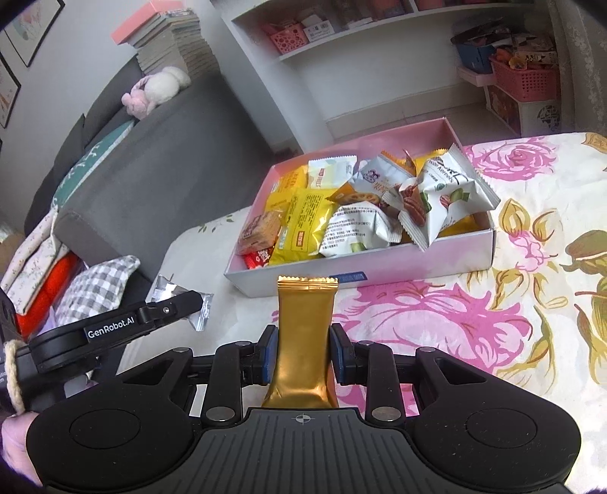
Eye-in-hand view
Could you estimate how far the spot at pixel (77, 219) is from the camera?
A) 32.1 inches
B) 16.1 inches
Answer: B
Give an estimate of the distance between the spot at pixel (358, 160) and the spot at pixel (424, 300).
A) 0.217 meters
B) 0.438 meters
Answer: A
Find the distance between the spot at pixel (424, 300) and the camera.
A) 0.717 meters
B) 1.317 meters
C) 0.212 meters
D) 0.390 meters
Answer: C
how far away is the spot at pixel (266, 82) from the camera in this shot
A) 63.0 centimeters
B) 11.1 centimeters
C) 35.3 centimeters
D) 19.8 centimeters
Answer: A
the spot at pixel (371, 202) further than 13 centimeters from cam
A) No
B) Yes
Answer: B
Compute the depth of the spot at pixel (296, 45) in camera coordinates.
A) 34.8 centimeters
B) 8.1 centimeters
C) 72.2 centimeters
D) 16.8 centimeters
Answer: C
